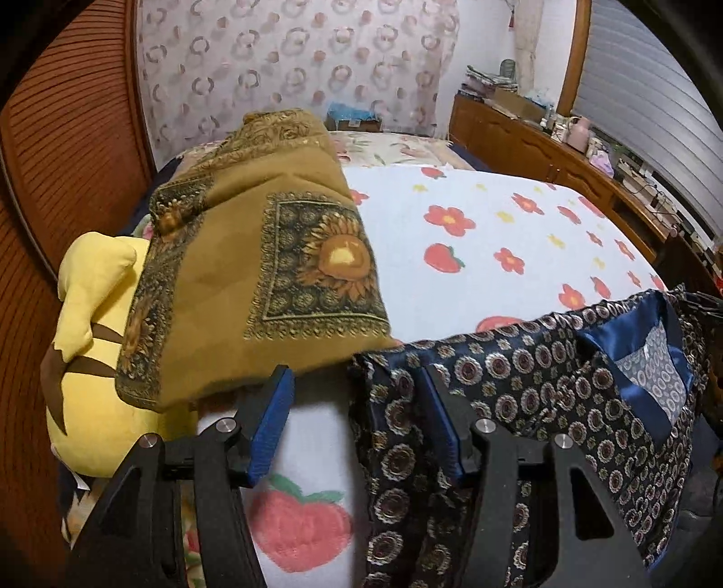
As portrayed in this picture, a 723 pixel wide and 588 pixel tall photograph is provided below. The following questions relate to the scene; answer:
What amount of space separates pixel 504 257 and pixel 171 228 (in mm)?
285

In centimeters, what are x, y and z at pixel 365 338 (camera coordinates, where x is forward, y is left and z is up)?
(12.6, -0.6, -1.6)

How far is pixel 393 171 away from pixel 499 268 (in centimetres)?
17.5

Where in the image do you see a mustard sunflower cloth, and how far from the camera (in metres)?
[253, 272], 0.142 metres

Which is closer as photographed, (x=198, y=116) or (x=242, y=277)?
(x=242, y=277)

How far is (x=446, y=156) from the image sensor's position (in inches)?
44.80

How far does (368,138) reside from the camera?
1173 mm

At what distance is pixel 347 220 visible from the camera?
0.163 meters

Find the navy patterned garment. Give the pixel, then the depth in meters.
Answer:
[520, 398], 0.121 meters

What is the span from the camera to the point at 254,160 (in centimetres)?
19.3

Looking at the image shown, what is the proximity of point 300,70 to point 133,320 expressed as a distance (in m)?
1.980

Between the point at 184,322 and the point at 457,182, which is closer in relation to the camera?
the point at 184,322

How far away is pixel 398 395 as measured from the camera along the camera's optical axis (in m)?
0.112

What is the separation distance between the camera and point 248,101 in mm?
1410

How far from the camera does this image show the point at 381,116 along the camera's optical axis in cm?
173.6

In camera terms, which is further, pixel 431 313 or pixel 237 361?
pixel 431 313

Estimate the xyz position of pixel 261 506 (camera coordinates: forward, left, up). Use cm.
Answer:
(9.8, 4.2, -9.3)

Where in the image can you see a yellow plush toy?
(100,344)

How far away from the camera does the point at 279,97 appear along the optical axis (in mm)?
1455

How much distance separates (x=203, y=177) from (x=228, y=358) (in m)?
0.167
